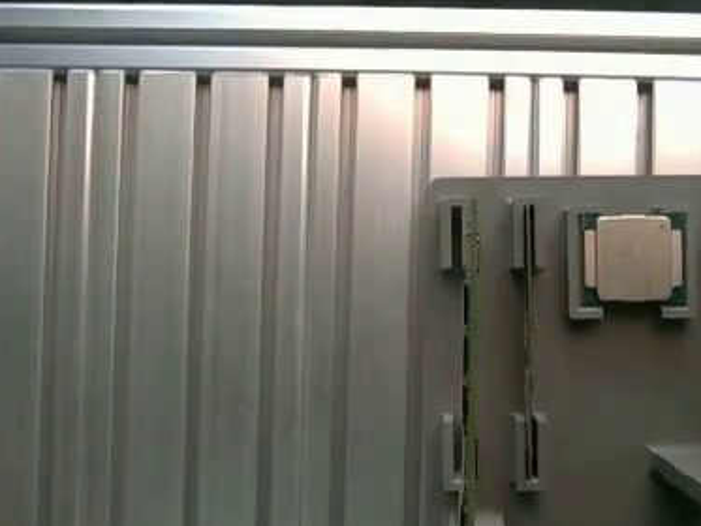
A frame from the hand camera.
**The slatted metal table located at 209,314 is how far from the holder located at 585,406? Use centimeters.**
20.5 cm

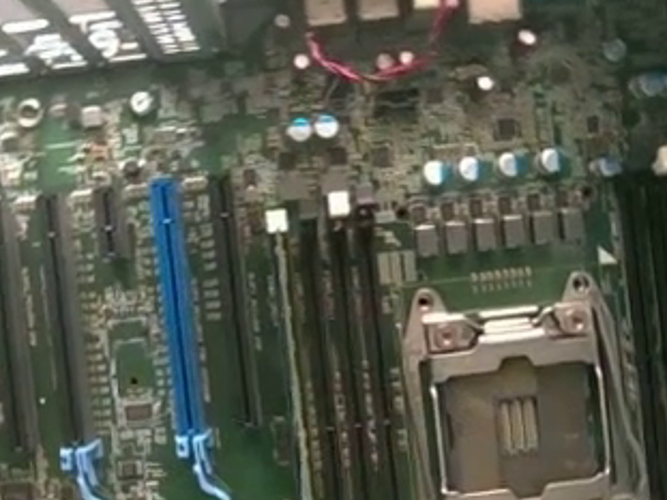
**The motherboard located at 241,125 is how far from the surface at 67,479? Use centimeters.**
14.4 cm

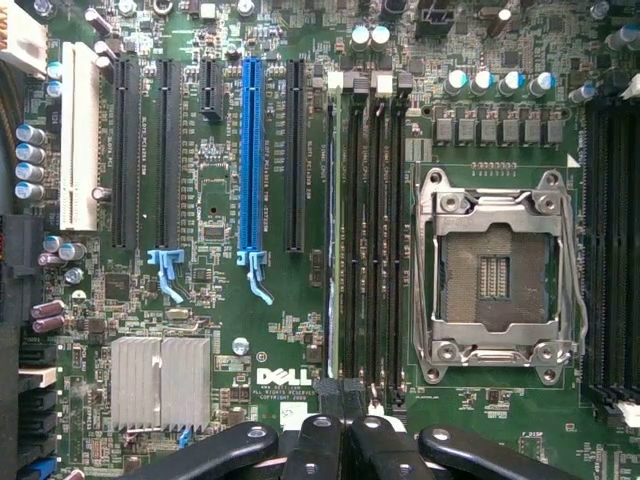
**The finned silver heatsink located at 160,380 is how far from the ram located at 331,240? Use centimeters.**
10.4 cm

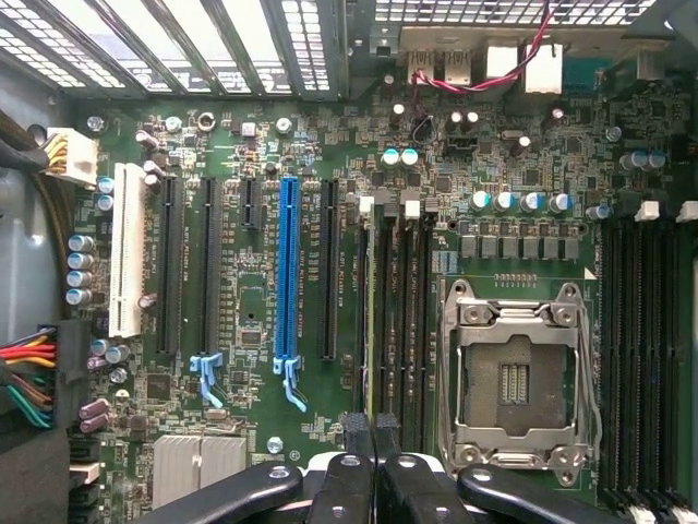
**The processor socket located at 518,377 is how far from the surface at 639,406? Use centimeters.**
6.5 cm

